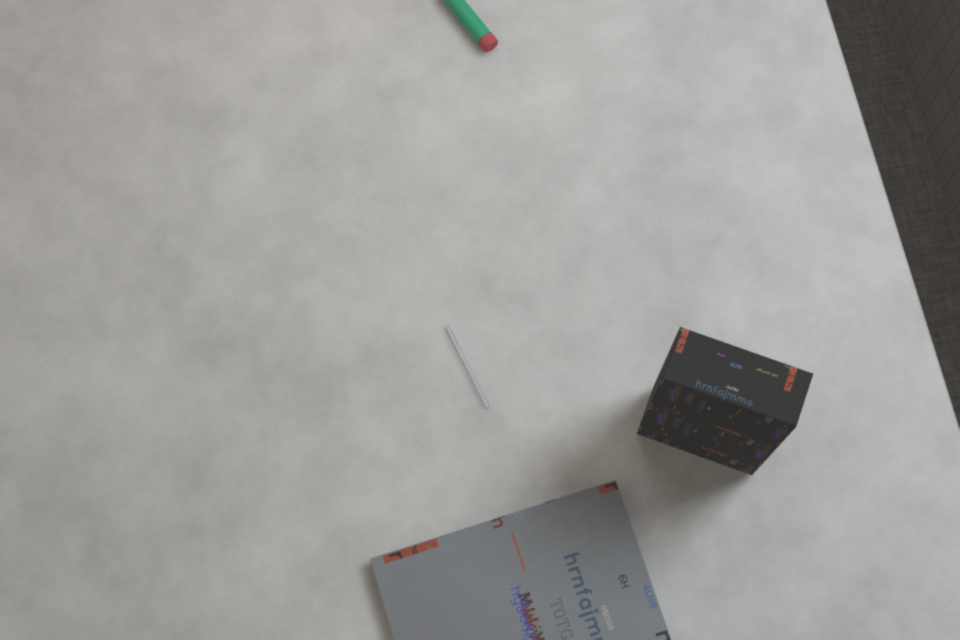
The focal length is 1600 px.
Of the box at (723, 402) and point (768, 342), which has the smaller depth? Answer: box at (723, 402)
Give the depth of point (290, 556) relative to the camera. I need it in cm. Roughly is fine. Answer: 124
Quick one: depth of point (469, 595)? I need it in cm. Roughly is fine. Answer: 122
